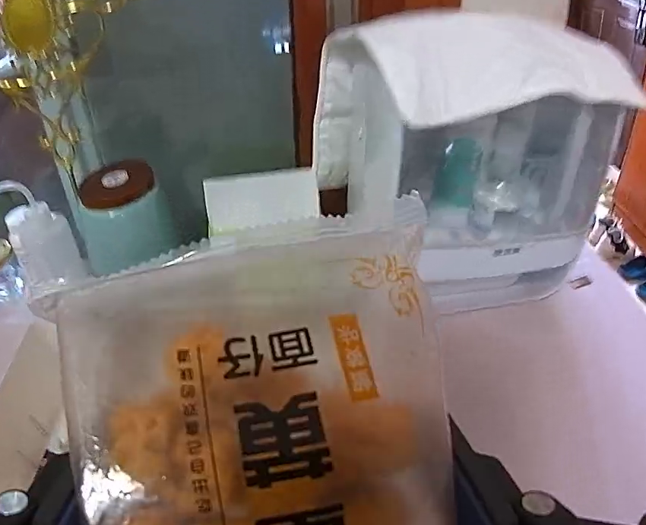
Nearer to camera: point <432, 480>, or the white table seen at <614, 370>?
=> Point <432, 480> is nearer.
How much farther than point <361, 273> is point <17, 77> from the camera? [cm] No need to be exact.
=> It's 33 cm deeper.
Could you estimate how far point <578, 493> is from the camera? [cm] No need to be exact.
=> That's 34 cm.
Nearer to camera: point <264, 411>, or point <52, 52>?
=> Point <264, 411> is nearer the lens.
How much distance separates the camera from point <216, 384>? [cm] No need to be exact.
=> Roughly 9 cm from the viewpoint.
How much distance lies between the white table seen at <614, 370> and point <578, 493>, point to point? [cm] No need to be exact.
=> Best guess: 16 cm.
